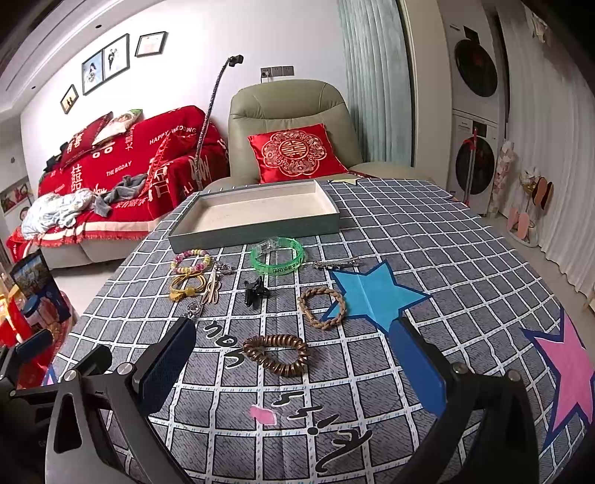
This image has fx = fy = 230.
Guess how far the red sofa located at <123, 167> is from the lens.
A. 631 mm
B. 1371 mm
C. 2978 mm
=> B.
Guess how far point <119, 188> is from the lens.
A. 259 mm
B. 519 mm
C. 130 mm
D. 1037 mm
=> D.
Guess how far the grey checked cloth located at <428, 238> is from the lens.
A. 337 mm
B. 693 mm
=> A.
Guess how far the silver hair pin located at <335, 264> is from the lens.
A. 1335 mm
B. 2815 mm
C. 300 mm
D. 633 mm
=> C.
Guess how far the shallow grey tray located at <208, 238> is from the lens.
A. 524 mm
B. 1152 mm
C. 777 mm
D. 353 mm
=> D.
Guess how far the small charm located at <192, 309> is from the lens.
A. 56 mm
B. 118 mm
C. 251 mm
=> C.
